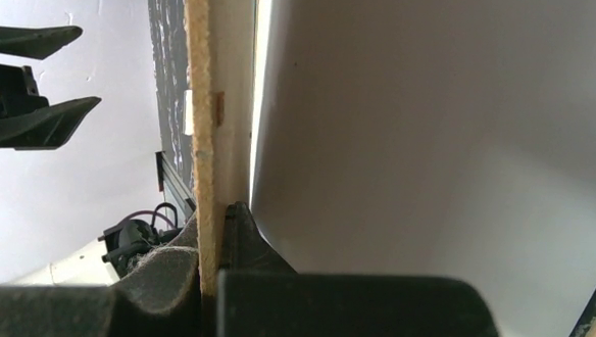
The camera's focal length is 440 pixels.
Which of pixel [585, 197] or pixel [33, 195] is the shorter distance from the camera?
Pixel [585, 197], I think.
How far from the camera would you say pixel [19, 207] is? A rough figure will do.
That's 0.82 m.
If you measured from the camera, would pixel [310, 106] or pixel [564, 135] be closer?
That would be pixel [564, 135].
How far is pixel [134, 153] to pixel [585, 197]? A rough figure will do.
Somewhere around 0.86 m.
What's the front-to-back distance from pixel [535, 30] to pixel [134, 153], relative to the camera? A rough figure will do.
by 0.72 m
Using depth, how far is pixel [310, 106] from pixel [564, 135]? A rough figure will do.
About 0.19 m apart.
